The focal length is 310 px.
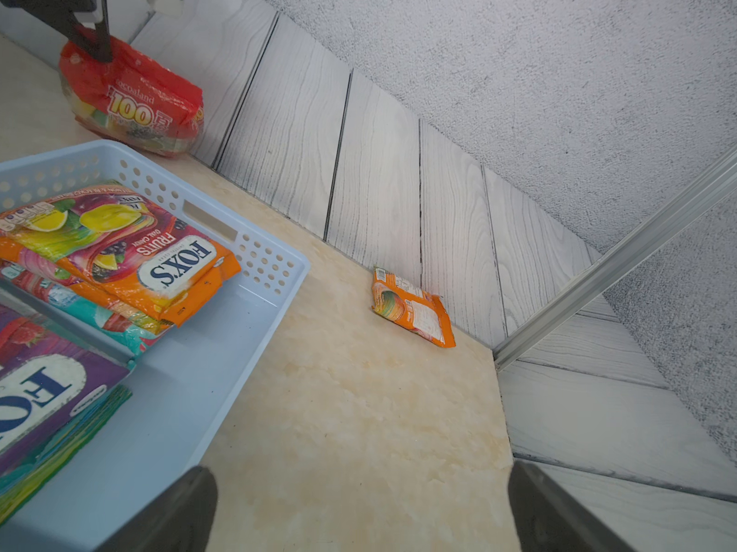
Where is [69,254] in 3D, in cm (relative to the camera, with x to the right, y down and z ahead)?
(-24.8, -1.6, 25.6)

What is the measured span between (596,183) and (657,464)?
37.5 centimetres

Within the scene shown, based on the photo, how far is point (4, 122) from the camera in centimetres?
37.9

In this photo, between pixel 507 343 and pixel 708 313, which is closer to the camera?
pixel 708 313

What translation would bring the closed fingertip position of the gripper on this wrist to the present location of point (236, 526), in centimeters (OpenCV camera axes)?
(-10.4, 12.9, 14.1)

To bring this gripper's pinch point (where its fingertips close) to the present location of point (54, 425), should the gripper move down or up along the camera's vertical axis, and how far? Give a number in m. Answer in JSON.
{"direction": "down", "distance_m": 0.027}

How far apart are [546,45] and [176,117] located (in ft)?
1.65

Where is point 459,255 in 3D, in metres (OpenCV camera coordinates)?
(0.168, -0.032, 0.575)

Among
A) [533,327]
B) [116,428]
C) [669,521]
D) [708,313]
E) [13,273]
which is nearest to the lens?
[116,428]

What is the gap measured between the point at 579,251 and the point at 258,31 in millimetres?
615

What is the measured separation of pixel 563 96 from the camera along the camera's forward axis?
464 mm

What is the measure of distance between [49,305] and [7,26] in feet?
1.72

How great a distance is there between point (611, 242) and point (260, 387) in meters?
0.59

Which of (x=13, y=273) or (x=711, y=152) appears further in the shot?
(x=711, y=152)

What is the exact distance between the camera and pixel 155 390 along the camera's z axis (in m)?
0.27

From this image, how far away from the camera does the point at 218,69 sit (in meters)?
0.51

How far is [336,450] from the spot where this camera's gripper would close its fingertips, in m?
0.26

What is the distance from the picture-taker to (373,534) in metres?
0.28

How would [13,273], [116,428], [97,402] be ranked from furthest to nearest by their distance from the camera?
[13,273] > [116,428] > [97,402]

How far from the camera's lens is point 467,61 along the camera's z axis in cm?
46.2

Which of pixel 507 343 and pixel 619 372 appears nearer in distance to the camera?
pixel 619 372

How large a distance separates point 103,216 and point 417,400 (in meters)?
0.41

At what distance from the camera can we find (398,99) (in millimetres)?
494

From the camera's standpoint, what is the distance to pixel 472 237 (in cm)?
55.9

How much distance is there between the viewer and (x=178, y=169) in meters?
0.49

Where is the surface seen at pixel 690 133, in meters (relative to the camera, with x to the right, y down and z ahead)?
(0.457, -0.188, 0.459)

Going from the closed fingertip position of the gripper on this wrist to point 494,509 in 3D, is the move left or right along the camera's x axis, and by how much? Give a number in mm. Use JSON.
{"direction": "right", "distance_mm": 156}
